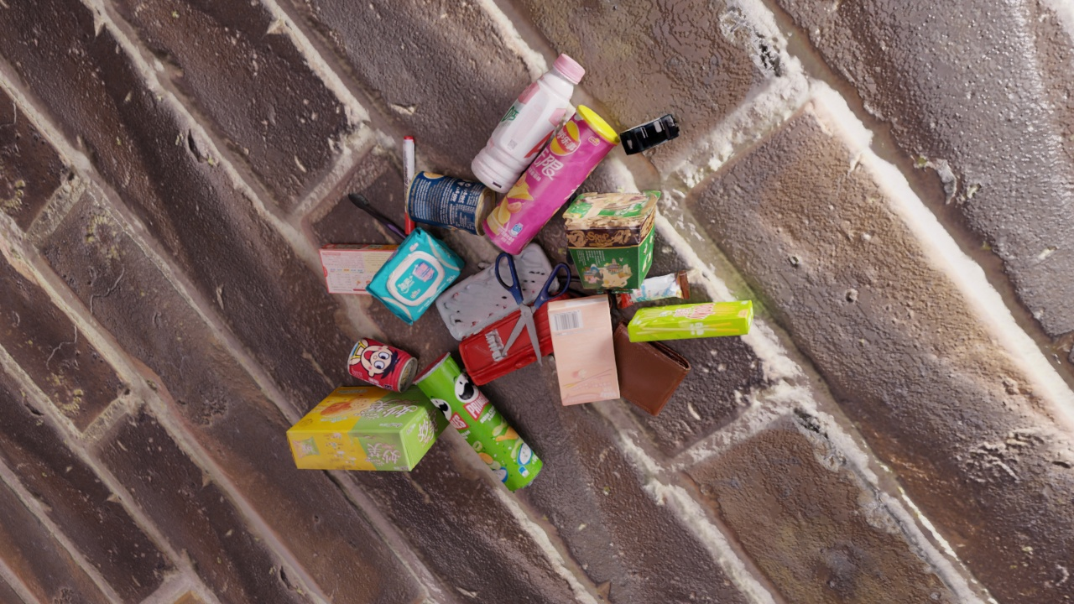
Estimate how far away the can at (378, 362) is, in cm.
123.1
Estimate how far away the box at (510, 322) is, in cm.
113.3
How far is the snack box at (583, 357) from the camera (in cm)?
107.6
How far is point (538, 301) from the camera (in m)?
1.08
